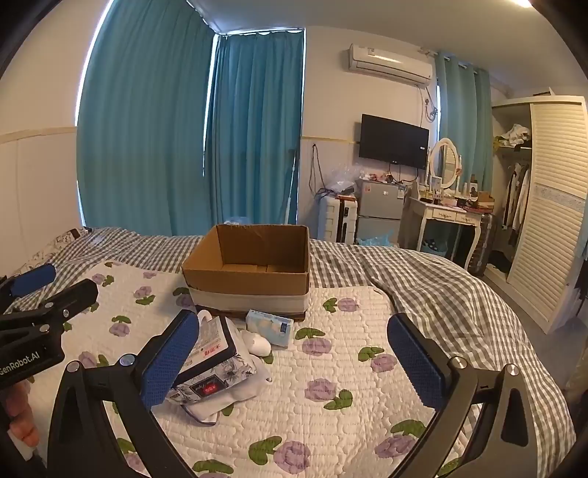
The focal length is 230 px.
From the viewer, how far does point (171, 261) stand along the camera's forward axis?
1.816 feet

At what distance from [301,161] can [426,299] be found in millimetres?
1923

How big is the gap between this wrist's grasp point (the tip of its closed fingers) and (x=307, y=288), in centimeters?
24.1

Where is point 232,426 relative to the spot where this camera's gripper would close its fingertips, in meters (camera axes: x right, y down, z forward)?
(-0.078, 0.189, 0.081)

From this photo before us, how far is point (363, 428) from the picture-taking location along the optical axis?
21.1 centimetres

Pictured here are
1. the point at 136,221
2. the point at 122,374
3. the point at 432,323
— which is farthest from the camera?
the point at 136,221

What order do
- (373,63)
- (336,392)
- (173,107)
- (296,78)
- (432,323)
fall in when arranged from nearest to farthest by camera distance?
(336,392)
(432,323)
(173,107)
(373,63)
(296,78)

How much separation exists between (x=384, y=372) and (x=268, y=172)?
7.000 feet

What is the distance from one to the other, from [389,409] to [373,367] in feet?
0.27

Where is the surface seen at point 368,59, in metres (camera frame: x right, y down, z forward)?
(0.698, -1.752, 1.491)

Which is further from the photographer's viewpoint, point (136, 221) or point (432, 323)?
point (136, 221)

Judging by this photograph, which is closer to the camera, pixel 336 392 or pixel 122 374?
pixel 122 374

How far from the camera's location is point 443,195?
1.81m

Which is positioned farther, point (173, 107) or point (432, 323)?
point (173, 107)

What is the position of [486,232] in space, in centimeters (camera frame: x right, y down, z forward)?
(197.1, -14.8, 169.2)

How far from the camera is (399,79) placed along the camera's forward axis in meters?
1.64

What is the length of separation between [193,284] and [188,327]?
297 mm

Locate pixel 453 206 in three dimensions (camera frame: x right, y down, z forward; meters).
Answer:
(1.526, -0.383, 1.742)

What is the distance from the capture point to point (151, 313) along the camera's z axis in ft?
1.26

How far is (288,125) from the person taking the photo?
2.02m

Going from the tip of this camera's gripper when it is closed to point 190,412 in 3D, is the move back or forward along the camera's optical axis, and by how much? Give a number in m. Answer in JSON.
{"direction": "forward", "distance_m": 0.072}

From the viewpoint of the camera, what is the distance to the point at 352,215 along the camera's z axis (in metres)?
1.79

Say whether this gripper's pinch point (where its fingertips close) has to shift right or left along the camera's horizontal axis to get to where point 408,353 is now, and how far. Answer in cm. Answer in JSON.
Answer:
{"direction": "right", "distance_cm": 4.9}

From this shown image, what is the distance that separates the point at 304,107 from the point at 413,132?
1098 millimetres

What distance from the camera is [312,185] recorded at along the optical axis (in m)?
2.14

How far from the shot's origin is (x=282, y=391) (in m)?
0.27

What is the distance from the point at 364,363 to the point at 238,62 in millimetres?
2630
